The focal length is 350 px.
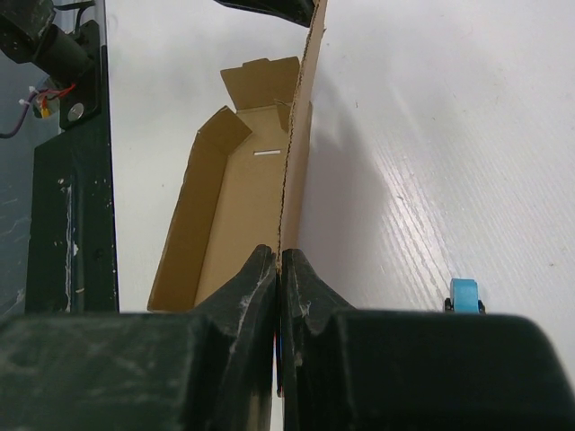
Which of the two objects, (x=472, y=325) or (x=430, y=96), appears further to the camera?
(x=430, y=96)

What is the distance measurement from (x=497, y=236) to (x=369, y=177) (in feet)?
0.364

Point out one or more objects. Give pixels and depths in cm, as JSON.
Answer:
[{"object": "paper box", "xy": [242, 215], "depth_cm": 33.6}]

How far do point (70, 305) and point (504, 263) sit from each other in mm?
427

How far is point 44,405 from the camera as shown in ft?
0.095

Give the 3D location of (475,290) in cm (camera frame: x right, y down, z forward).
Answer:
(13.0, 5.3, 23.8)

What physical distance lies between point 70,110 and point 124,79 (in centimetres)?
9.2

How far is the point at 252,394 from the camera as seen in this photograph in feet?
0.198

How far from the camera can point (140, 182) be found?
41.6 cm

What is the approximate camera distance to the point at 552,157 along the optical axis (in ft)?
0.879

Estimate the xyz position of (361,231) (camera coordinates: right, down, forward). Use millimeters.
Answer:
(65, 16, 302)

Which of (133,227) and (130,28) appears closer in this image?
(133,227)

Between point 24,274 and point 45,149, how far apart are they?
0.603ft

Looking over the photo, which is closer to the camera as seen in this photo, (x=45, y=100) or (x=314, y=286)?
(x=314, y=286)

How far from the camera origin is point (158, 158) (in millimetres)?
419

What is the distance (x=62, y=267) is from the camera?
1.357ft

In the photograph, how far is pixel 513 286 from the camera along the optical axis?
249 mm

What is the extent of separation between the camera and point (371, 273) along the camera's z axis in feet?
0.943
